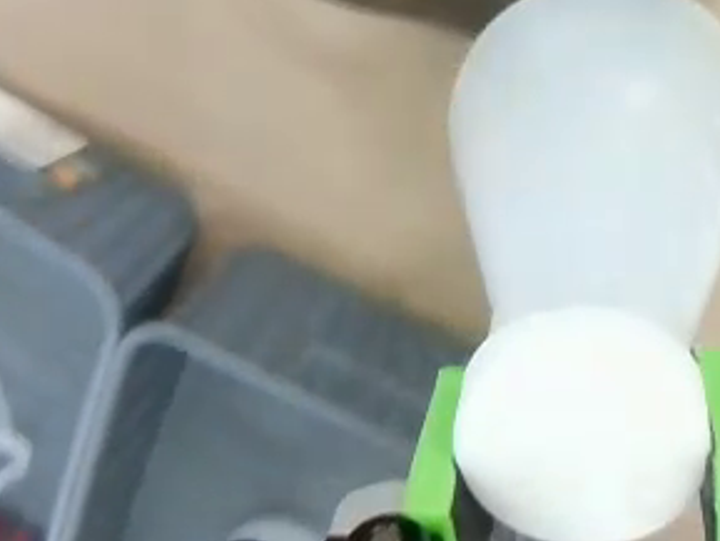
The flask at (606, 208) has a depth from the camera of 159 mm.
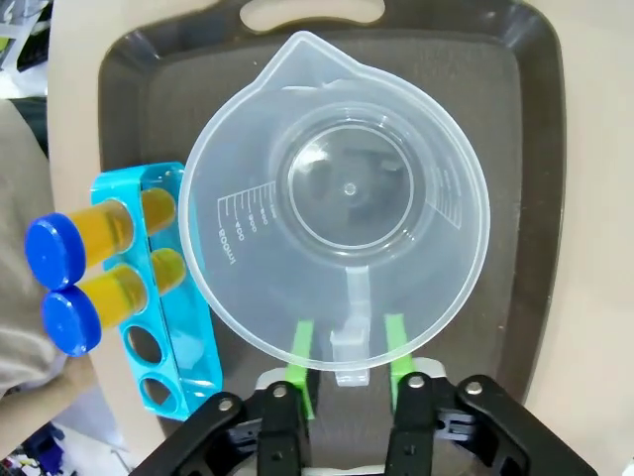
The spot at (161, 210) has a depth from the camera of 200 mm.
